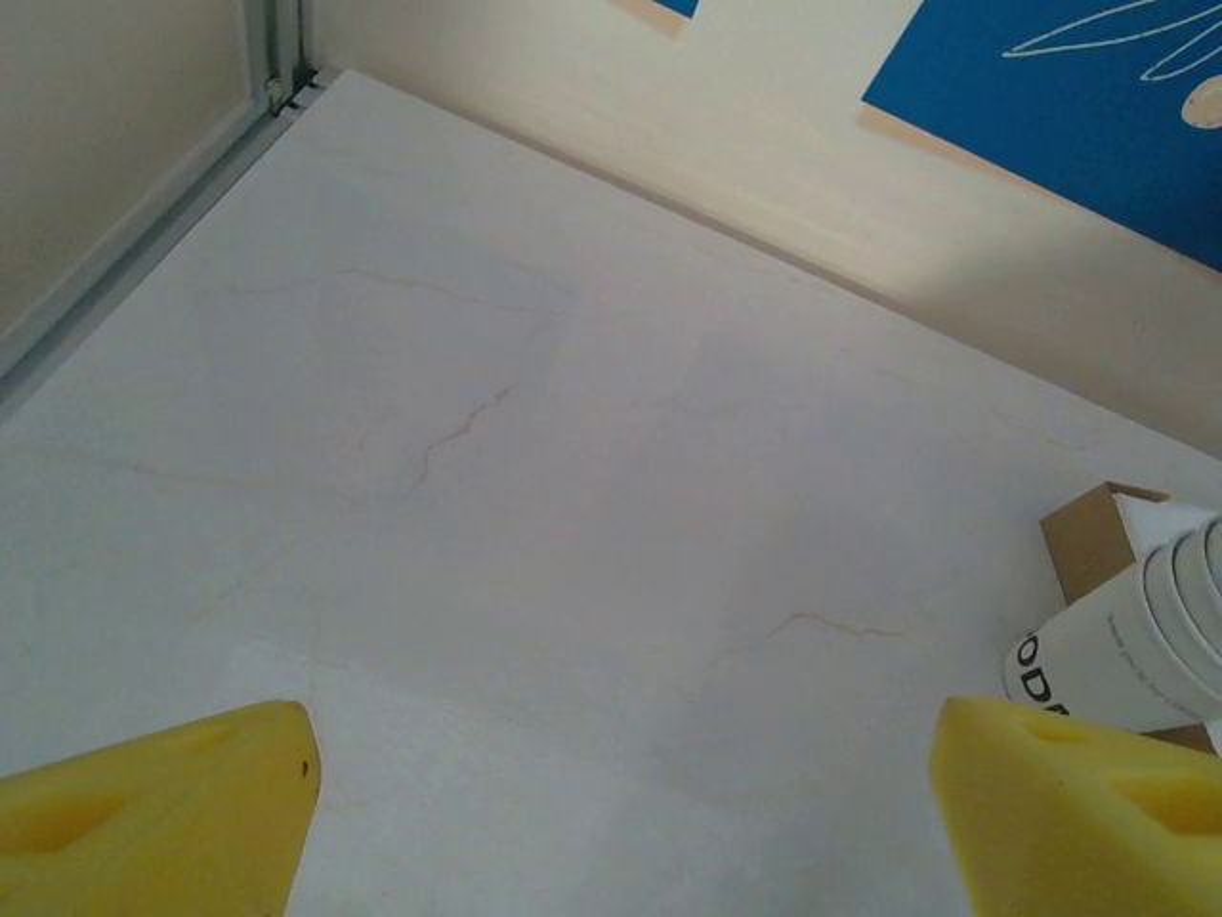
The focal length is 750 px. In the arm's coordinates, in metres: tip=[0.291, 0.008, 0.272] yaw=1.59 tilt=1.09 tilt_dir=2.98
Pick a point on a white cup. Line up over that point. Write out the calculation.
White cup: at (1169, 600)
Going straight down, the gripper lands at: (409, 901)
Offset right in the picture ≈ 0.314 m
Offset up in the picture ≈ 0.119 m
Picture right, in the arm's axes = (cos(yaw), sin(yaw)) = (cos(1.59), sin(1.59)) = (-0.019, 1.000)
Picture up, in the arm's axes = (-sin(yaw), cos(yaw)) = (-1.000, -0.019)
Move = offset right * picture right + offset up * picture up = 0.314 * (-0.019, 1.000) + 0.119 * (-1.000, -0.019) = (-0.125, 0.312) m
Goal = tip + move = (0.291, 0.008) + (-0.125, 0.312) = (0.166, 0.320) m
Distance to move = sqrt((-0.125)^2 + 0.312^2) = 0.336 m
Lined up already (within 0.02 m)? 0.336 >= 0.02, so no
